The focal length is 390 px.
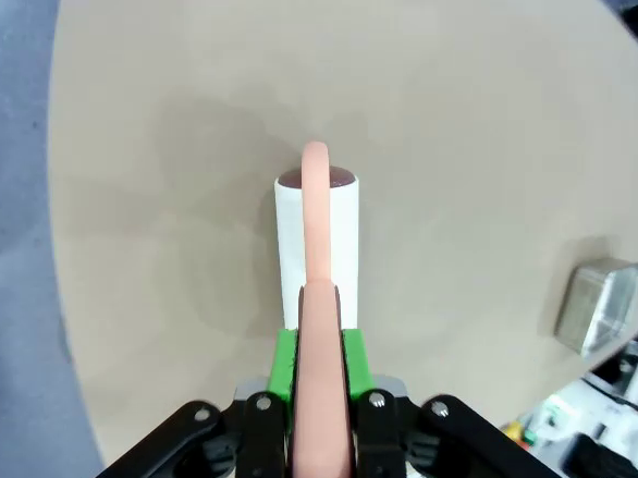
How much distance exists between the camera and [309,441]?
97 millimetres

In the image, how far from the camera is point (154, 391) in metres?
0.227

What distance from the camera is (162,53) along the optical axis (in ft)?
0.588

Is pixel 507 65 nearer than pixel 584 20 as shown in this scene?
Yes

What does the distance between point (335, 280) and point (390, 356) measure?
0.500 ft

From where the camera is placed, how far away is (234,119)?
207 millimetres

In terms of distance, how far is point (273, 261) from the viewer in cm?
24.2

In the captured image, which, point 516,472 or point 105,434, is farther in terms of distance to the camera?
point 105,434

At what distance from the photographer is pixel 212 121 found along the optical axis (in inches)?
7.95

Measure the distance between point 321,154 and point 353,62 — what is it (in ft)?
0.337

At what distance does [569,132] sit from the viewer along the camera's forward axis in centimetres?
36.0

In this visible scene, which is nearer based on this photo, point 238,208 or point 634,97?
point 238,208

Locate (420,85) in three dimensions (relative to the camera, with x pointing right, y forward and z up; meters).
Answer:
(0.071, 0.256, 0.107)

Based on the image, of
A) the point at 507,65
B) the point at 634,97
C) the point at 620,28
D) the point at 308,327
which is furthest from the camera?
the point at 634,97

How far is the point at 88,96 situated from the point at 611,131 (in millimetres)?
567

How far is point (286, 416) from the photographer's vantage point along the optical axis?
0.108 metres

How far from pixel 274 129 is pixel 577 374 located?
26.13 inches

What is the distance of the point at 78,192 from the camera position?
0.586ft

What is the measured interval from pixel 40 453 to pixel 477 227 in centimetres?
113.0

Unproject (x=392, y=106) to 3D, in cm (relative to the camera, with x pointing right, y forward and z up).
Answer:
(4.9, 25.0, 8.8)

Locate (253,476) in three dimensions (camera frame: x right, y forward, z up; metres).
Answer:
(-0.015, 0.080, -0.055)

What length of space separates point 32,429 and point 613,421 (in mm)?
1443

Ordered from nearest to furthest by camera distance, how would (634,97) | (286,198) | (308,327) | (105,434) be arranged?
(308,327)
(286,198)
(105,434)
(634,97)
